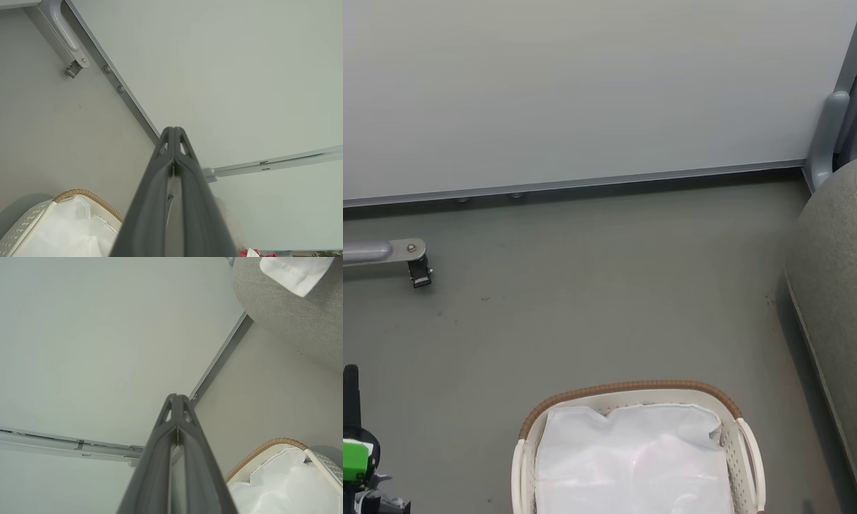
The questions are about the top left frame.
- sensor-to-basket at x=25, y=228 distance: 27 centimetres
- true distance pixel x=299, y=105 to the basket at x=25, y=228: 77 centimetres
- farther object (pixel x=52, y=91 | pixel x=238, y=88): pixel x=238, y=88
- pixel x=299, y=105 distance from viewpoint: 59 centimetres
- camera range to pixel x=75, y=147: 51 centimetres
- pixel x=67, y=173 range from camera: 47 centimetres
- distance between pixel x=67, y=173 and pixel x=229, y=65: 57 centimetres
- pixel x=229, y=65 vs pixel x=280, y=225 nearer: pixel x=229, y=65
